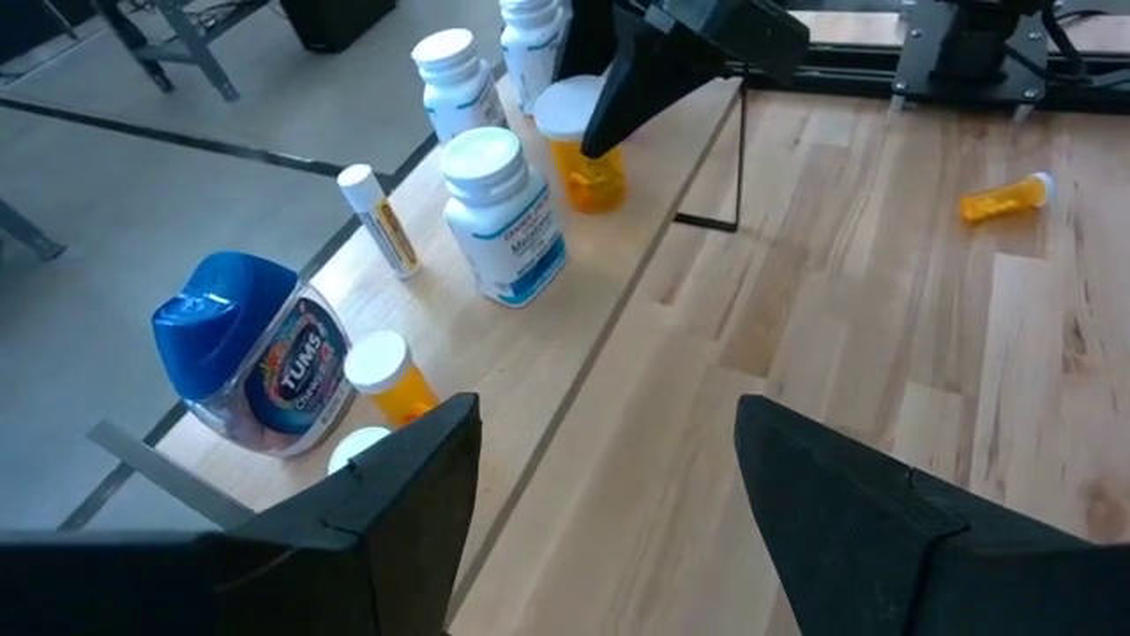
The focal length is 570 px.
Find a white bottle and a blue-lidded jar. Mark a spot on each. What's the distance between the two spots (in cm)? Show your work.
White bottle: at (507, 216), depth ~ 27.8 cm
Blue-lidded jar: at (248, 354), depth ~ 23.4 cm
Offset across the image ~ 12.1 cm
Depth offset = 27.8 - 23.4 = 4.4 cm
Straight-line distance = sqrt(offset across the image**2 + depth offset**2) = sqrt(12.1**2 + 4.4**2) = 12.9 cm
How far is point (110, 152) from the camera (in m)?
2.718
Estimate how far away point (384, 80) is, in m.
2.753
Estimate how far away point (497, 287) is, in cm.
30.5
